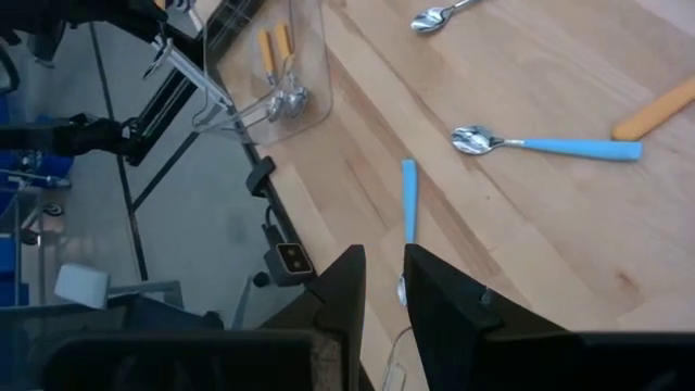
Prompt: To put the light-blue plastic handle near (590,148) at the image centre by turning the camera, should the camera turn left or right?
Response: right

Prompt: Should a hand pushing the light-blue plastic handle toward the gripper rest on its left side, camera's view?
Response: no

